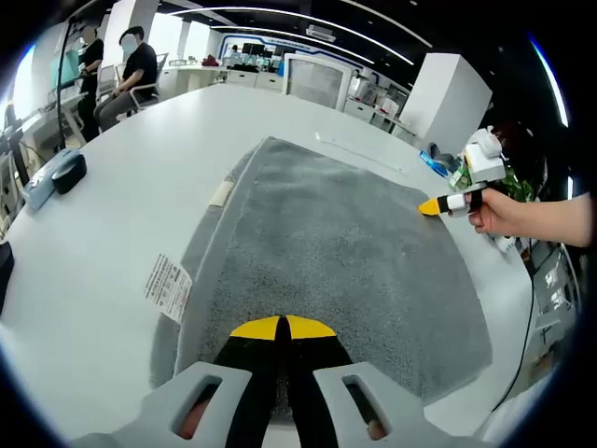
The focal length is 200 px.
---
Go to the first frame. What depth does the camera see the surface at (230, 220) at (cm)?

approximately 16.9 cm

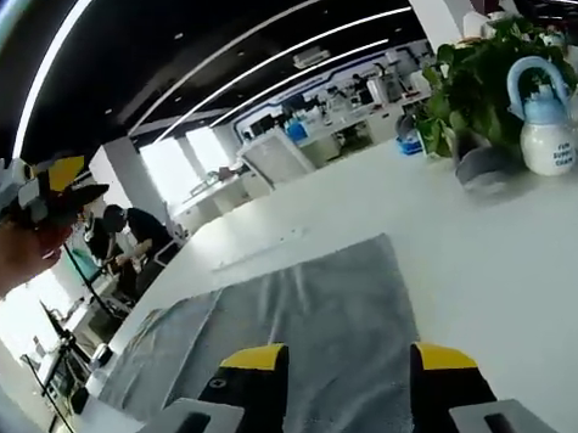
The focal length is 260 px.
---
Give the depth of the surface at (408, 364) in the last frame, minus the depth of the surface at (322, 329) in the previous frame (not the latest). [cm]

9.9 cm

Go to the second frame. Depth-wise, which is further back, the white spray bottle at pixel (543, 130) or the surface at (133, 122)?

the surface at (133, 122)

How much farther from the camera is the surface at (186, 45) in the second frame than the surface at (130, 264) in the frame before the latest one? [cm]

284.7 cm

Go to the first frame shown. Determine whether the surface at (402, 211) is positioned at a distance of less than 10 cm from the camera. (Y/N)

N

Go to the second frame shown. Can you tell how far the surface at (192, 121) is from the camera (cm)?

approximately 602.4 cm

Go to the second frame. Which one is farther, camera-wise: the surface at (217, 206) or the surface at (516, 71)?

the surface at (217, 206)

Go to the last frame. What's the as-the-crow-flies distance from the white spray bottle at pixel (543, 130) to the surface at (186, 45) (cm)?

approximately 411.2 cm

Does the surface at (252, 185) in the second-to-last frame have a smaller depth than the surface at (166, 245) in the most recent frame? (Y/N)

Y

